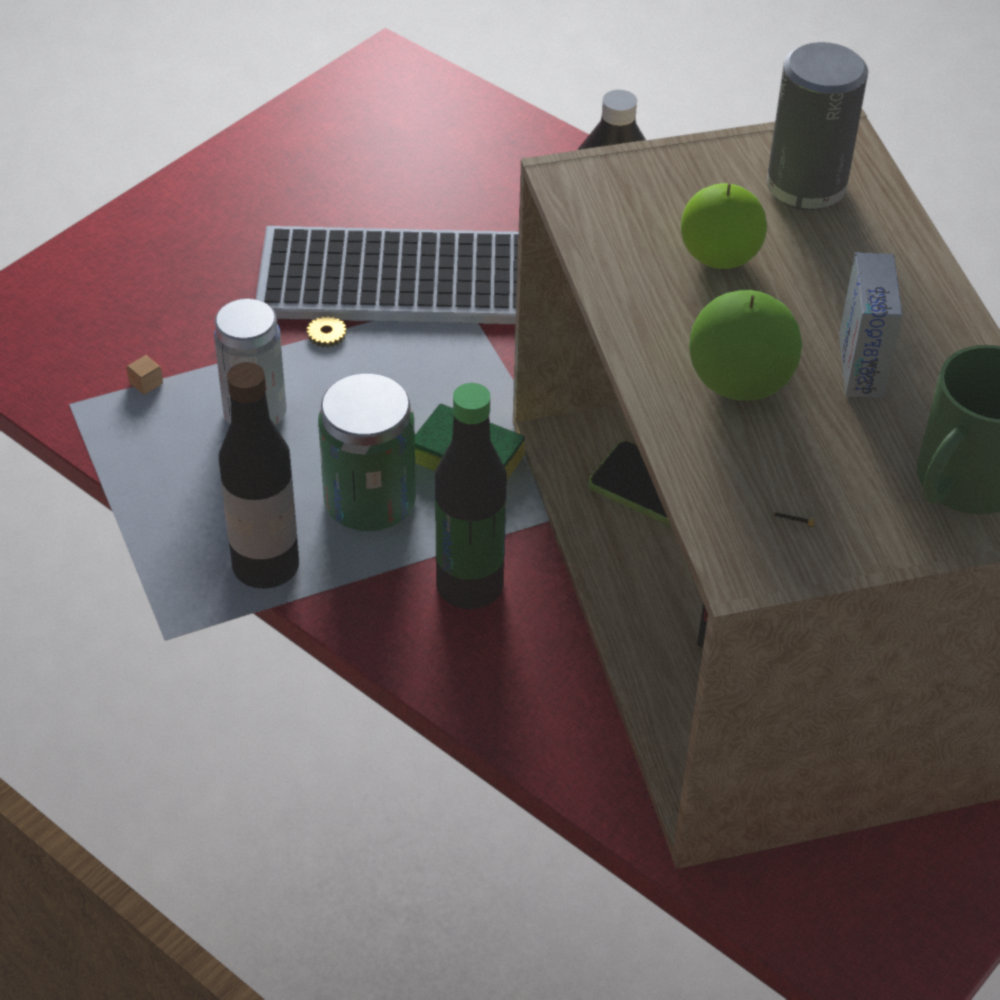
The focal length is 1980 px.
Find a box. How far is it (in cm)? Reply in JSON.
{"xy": [870, 325], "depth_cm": 141.6}
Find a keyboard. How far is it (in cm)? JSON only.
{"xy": [389, 274], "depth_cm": 200.0}
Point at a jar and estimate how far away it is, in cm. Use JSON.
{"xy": [254, 343], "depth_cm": 178.4}
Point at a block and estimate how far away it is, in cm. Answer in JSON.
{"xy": [144, 374], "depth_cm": 188.6}
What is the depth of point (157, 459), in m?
1.84
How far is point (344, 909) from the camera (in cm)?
243.1
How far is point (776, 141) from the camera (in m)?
1.59
